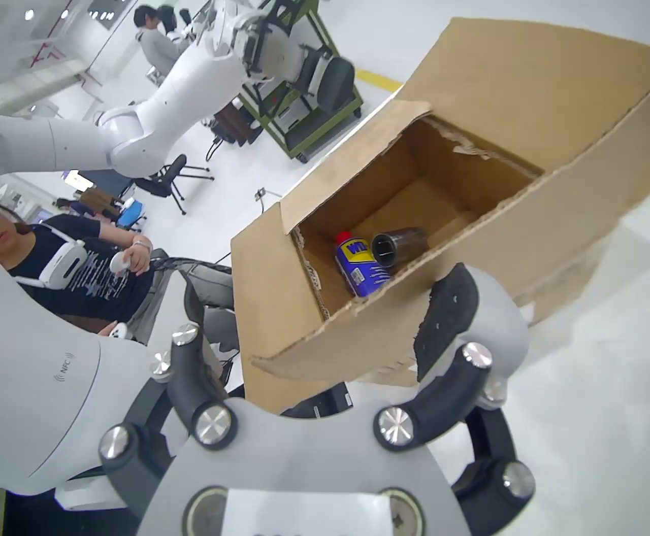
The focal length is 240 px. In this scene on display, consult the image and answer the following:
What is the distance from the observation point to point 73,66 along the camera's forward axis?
3669mm

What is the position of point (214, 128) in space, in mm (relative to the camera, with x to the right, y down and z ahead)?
(-1320, -1598, 2894)

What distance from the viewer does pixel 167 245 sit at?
2642mm

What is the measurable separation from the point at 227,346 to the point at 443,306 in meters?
0.961

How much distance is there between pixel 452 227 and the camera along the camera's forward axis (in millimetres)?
373

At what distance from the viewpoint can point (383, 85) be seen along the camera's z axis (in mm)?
1730

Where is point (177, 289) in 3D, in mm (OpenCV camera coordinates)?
(-61, 13, 101)

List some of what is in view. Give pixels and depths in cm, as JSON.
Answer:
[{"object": "metal cylinder", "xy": [397, 245], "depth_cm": 33.8}, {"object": "blue spray can", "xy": [363, 271], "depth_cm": 36.3}]

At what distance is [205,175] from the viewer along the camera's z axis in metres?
2.992

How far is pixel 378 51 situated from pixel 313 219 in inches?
93.17

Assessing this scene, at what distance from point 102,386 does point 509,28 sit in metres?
0.655

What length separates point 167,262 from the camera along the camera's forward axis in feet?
3.384

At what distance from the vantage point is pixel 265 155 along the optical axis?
234.5 centimetres

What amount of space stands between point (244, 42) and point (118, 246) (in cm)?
98.0

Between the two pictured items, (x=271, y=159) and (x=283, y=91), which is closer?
(x=283, y=91)

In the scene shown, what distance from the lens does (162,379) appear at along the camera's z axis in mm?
74

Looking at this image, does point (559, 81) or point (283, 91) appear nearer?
point (559, 81)

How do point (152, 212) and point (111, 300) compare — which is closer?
point (111, 300)
